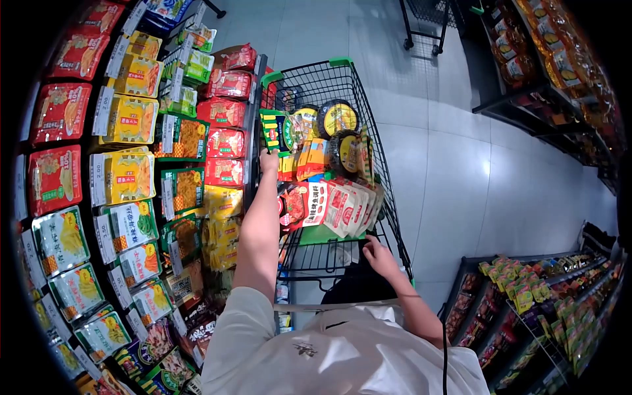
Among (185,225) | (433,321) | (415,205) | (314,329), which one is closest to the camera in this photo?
(433,321)

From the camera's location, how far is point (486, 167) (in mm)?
1419

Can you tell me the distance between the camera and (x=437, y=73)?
1.298m

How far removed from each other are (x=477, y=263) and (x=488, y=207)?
1.902ft

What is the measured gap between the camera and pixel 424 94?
1.351m

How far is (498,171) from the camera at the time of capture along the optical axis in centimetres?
140.8

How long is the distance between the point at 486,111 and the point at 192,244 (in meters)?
2.347

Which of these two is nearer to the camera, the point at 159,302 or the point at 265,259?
the point at 265,259

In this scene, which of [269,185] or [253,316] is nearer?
[253,316]

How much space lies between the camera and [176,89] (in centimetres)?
37.3

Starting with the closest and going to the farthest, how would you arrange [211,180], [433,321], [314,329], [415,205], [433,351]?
[433,351], [433,321], [314,329], [211,180], [415,205]

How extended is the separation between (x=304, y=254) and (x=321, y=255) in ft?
0.427

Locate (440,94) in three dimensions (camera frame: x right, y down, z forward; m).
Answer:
(0.990, -0.916, 1.329)

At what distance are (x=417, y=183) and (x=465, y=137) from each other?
65.8 cm

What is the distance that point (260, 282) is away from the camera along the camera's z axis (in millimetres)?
318

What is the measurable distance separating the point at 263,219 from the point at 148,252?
0.374 m

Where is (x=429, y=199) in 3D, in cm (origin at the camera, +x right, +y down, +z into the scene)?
(84.4, -2.4, 147.5)

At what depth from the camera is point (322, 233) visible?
2.700 feet

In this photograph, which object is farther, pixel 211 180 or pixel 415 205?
pixel 415 205

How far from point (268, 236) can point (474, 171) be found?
1.828m

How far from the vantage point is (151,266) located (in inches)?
16.13

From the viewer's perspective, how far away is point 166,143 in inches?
15.28

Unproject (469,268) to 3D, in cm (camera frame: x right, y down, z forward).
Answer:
(130.9, 60.1, 141.1)
